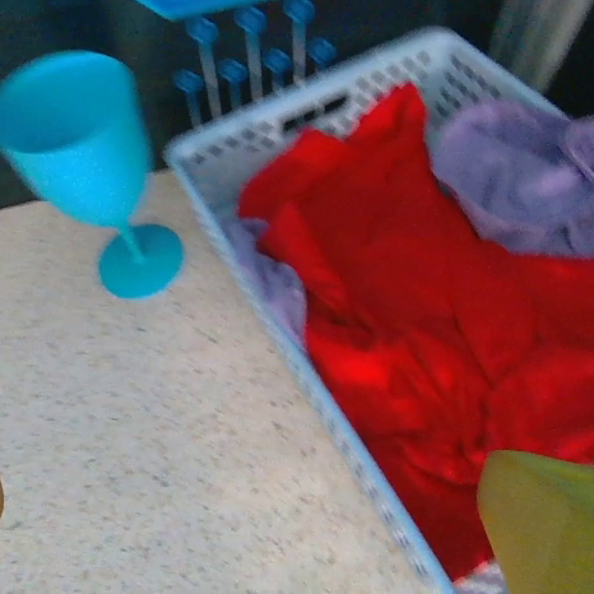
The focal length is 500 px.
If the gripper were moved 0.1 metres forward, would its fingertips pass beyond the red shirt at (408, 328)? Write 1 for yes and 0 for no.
0
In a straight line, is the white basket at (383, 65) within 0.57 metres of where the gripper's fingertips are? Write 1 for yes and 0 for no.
1
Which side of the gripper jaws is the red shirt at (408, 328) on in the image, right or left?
Right
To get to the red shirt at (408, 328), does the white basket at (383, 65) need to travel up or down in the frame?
Down
